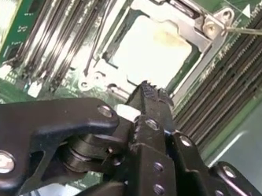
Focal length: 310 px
Estimate the camera's range to the cover seen at <207, 52>. Report lengths in mm. No need to be exact.
Answer:
217
Find the depth of the cpu seen at <152, 52>. Report lengths in mm. No need to be exact.
Answer:
213
What's the distance from my viewpoint to pixel <78, 42> (mm)? No need to be exact.
Answer:
217
What's the distance from my viewpoint to pixel <81, 113> (mm)? No need to be exact.
Answer:
103
Has pixel <206, 36> got more than 100 millimeters of space between it and the camera?
Answer:
Yes.
What distance separates pixel <49, 128> from the camera (mm)? No need to be exact.
Answer:
88
how far between pixel <90, 117> and the cover seen at <207, 52>
Report lengths in mm. No need to be exact.
Answer:
136
So how far is pixel <2, 150> from the cpu seen at <152, 52> (mm)? No need to be exact.
Answer:
154
